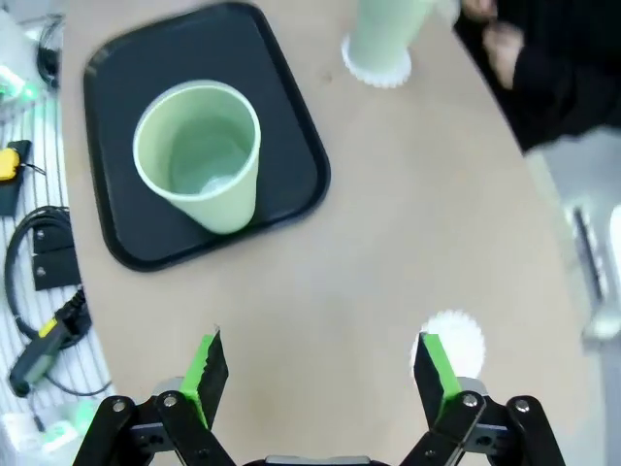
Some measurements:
Prompt: camera to the spot at pixel (135, 291) longer than camera to the spot at pixel (172, 395)?
Response: Yes.

Prompt: Check: the spot at pixel (523, 447) nearer than 3 centimetres to camera?
Response: No.

Prompt: Can you measure the spot at pixel (135, 291) to the spot at pixel (233, 183), in centimetres? Round it. Don't use digits.
Response: Twenty-two centimetres.

Prompt: Depth reading at the spot at pixel (182, 99), in centimetres? Round it. Don't use digits.
Response: Twenty-three centimetres.

Prompt: Tell me how far into the scene the spot at pixel (111, 108) sits, measured from the camera. Measure in centimetres. Round it. Don't use digits.
Response: Thirty-eight centimetres.

Prompt: What's the distance from my viewpoint to the spot at pixel (401, 415), in centimetres? Round it. Don't use digits.
Response: Thirty-six centimetres.

